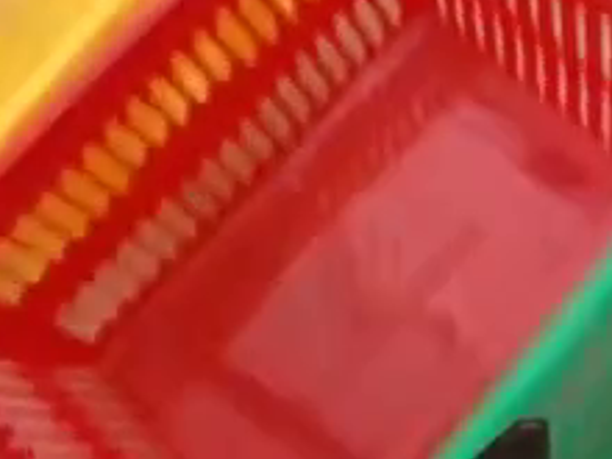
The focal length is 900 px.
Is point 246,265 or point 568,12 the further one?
point 246,265

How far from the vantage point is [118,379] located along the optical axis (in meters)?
0.24

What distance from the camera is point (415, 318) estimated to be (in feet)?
0.72

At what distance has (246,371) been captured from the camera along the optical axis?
233mm

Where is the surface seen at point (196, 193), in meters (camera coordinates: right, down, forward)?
(-0.026, -0.009, 0.241)

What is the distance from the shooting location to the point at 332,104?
9.79 inches

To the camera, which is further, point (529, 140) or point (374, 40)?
point (374, 40)

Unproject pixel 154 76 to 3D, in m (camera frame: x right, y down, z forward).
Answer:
(-0.031, -0.033, 0.218)

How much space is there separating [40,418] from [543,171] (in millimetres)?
127

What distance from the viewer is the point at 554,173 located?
0.22m

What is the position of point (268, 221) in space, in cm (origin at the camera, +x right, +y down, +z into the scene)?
(-0.8, -0.2, 24.7)

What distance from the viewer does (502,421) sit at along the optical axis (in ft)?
0.48

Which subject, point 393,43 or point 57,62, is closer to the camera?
point 57,62

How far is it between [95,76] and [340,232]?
0.218ft

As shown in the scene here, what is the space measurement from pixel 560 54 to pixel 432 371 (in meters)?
0.08

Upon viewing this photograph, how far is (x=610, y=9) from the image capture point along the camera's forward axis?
0.554 feet

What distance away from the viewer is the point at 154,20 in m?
0.21

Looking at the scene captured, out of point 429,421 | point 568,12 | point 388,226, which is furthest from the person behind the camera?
point 388,226

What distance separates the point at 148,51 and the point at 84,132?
2.2 cm

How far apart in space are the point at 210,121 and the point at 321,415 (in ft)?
0.25

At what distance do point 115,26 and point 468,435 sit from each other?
12.3 centimetres

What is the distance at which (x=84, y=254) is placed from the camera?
0.764ft

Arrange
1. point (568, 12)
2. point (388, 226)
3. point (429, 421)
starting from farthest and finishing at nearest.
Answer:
point (388, 226) > point (429, 421) > point (568, 12)
